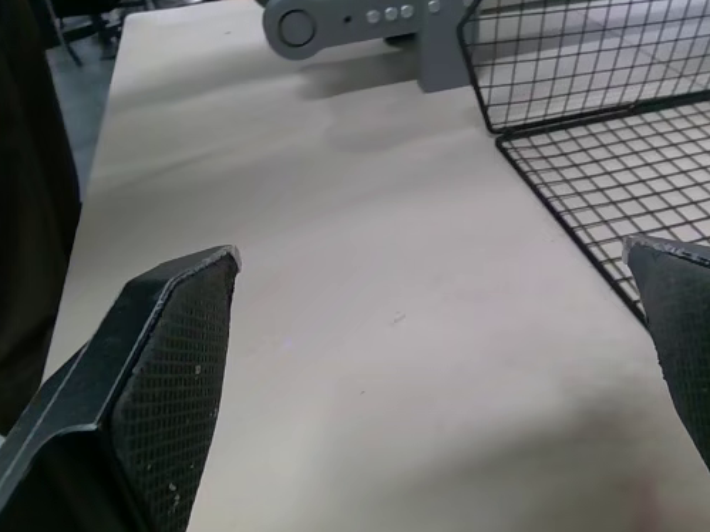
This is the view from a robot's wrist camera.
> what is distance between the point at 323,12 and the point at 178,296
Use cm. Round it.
30 centimeters
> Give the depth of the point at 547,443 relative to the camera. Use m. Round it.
0.18 meters
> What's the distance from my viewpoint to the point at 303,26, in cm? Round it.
34 centimeters
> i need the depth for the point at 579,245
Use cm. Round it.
24 centimeters
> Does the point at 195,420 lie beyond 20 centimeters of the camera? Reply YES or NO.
NO
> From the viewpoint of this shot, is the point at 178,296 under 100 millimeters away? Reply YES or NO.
YES
